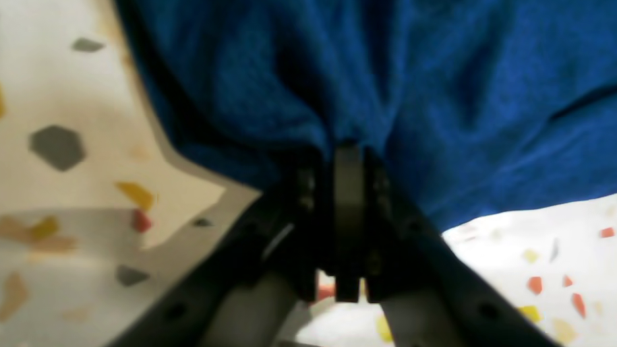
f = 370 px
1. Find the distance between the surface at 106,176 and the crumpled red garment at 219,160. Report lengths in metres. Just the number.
No crumpled red garment in this image
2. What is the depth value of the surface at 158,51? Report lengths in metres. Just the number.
0.114
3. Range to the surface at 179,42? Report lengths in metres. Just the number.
0.113
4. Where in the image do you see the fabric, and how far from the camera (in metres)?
504,79, 0.129 m
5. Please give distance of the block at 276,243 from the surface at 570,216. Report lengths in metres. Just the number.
No block in this image
